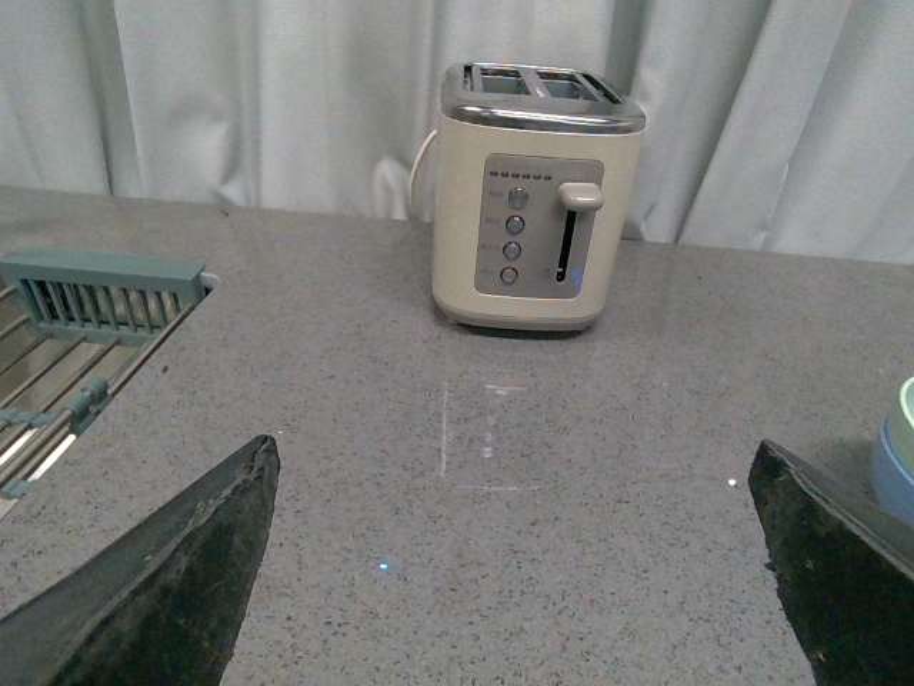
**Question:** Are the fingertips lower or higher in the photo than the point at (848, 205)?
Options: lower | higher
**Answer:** lower

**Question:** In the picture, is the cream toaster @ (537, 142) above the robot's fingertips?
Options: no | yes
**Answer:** yes

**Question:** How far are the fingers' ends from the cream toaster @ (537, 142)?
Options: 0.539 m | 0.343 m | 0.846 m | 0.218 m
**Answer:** 0.343 m

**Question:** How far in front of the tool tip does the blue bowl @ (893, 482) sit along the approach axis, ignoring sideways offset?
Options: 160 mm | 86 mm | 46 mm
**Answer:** 160 mm

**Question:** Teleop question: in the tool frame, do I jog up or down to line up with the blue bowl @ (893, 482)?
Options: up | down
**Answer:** down

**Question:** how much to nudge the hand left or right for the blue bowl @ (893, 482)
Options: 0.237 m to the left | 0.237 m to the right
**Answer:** 0.237 m to the right

